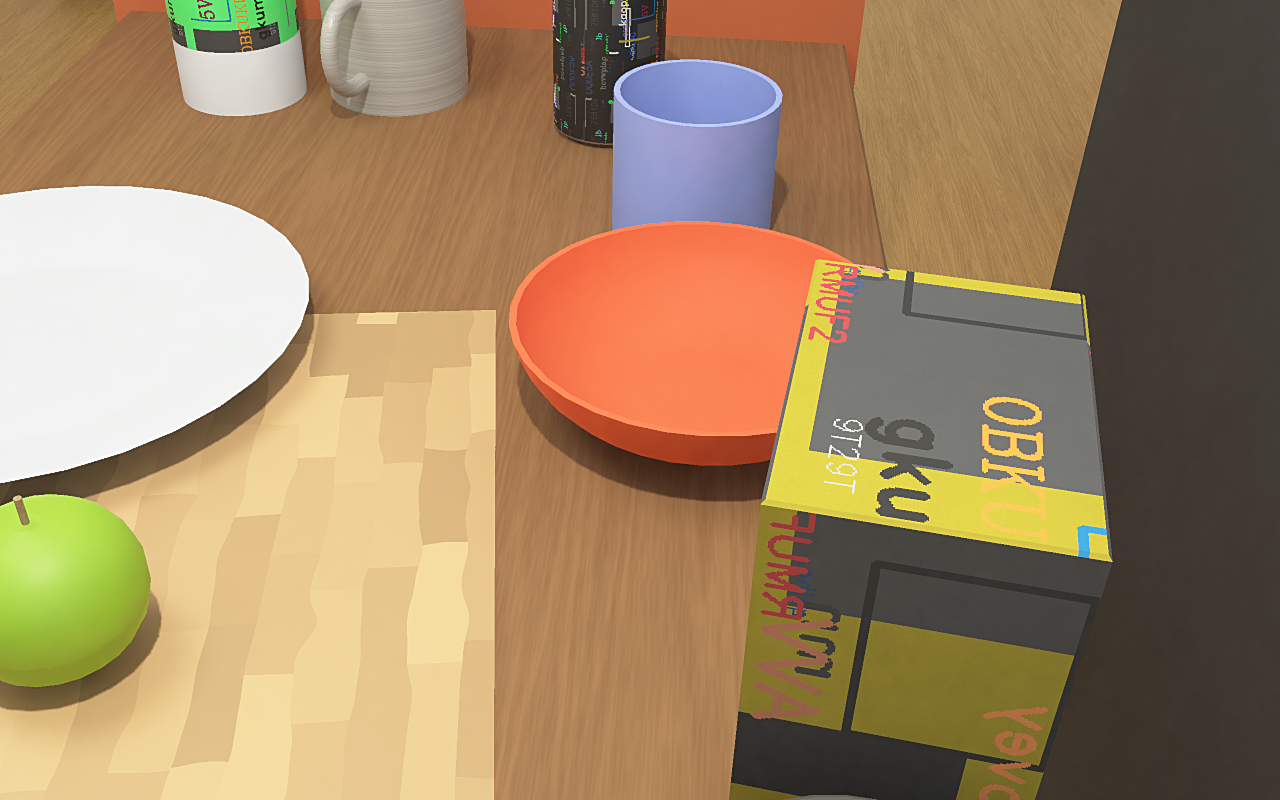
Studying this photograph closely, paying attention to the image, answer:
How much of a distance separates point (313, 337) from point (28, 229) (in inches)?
6.74

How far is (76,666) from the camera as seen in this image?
0.41 meters

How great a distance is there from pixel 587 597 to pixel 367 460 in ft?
0.39

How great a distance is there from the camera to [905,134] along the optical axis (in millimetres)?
2344

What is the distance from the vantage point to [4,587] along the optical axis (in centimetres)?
39.7

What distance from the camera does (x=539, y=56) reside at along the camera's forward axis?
887 millimetres

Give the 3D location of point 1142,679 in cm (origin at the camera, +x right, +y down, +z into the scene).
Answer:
(30.9, 17.2, 80.2)

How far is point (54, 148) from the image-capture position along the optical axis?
0.75 m

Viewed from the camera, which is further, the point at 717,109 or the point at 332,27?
the point at 332,27

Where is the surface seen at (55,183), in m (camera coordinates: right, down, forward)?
(-0.323, -0.120, 0.719)

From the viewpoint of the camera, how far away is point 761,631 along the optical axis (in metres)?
0.26

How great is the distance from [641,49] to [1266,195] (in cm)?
34.1

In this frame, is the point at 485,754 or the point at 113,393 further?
the point at 113,393

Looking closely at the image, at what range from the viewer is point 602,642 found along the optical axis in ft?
1.49

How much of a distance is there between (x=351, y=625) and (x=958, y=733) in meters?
0.26

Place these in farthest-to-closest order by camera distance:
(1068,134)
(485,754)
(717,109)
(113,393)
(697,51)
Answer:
(1068,134), (697,51), (717,109), (113,393), (485,754)

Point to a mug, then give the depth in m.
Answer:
(694,155), 0.625 m

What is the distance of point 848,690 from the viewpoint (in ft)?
0.86
